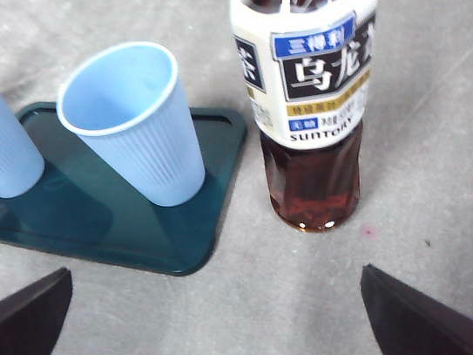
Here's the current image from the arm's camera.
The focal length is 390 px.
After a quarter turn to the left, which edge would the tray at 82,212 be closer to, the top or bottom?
bottom
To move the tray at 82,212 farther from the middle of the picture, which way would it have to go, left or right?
left
